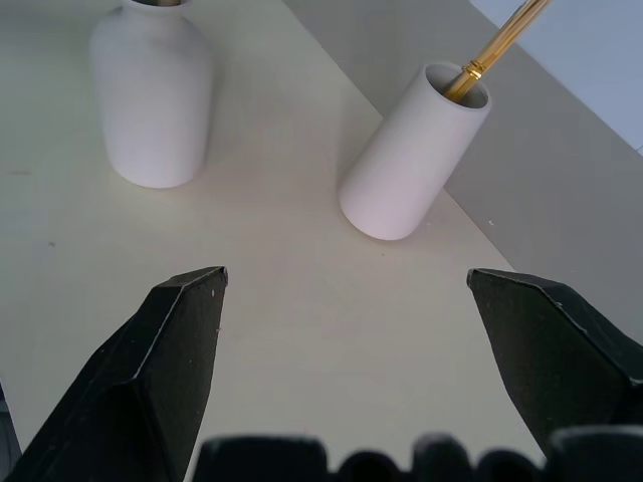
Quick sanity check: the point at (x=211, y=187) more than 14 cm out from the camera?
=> yes
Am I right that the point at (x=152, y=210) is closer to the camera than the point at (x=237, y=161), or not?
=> yes
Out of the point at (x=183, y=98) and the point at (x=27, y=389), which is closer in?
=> The point at (x=27, y=389) sits closer.
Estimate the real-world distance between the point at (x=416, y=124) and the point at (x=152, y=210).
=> My estimate is 20.4 cm.
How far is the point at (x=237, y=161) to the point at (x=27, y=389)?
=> It's about 22.6 cm.
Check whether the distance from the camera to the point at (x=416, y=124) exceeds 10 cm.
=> yes
